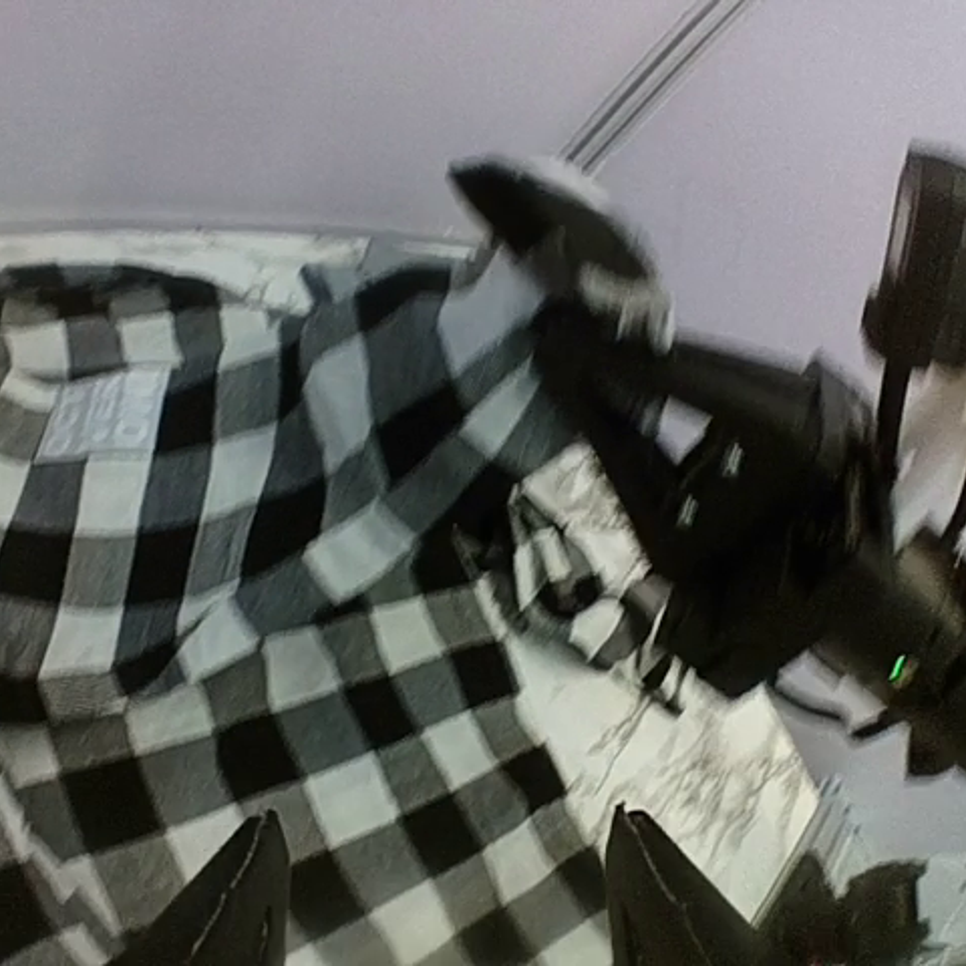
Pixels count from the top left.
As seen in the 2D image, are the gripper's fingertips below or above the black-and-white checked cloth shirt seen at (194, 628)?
below
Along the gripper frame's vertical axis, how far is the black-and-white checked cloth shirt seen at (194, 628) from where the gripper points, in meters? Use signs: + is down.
0.104
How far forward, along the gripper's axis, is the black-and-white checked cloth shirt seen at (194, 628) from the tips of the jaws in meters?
0.197
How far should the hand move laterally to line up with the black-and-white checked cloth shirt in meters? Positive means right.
-0.123
